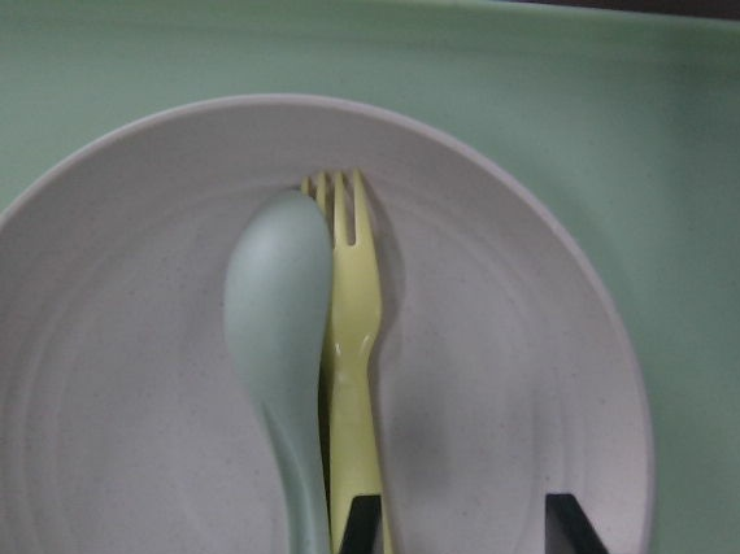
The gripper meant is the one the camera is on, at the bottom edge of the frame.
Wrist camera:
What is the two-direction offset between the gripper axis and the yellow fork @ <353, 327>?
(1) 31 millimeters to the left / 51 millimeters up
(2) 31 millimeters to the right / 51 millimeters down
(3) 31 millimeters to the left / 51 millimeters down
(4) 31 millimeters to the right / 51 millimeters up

1

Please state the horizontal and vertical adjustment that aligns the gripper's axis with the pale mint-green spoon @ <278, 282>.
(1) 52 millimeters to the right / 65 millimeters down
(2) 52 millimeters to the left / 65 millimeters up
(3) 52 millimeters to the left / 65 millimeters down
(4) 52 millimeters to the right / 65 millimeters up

2

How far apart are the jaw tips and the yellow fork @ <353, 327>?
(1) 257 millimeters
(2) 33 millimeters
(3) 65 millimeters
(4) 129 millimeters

3

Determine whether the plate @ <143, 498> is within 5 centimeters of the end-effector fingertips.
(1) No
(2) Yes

1

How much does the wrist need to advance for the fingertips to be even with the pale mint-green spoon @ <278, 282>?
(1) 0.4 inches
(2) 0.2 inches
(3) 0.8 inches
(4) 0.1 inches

3

